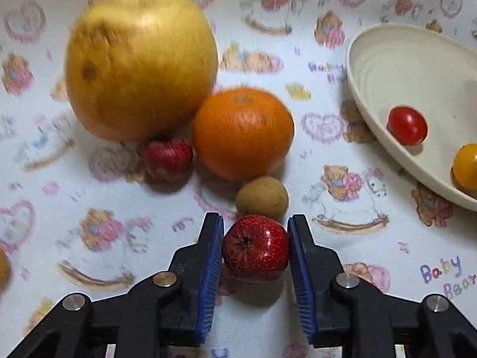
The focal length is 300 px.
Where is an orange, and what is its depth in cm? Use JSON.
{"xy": [243, 129], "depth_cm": 13.6}
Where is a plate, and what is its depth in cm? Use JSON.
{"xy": [396, 65], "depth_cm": 23.0}
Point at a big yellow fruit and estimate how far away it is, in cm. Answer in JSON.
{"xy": [142, 52], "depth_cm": 12.2}
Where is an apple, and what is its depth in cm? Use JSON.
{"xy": [254, 250], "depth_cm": 10.2}
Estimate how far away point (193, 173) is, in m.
0.162
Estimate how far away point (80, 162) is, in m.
0.160
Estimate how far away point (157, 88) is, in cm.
13.1
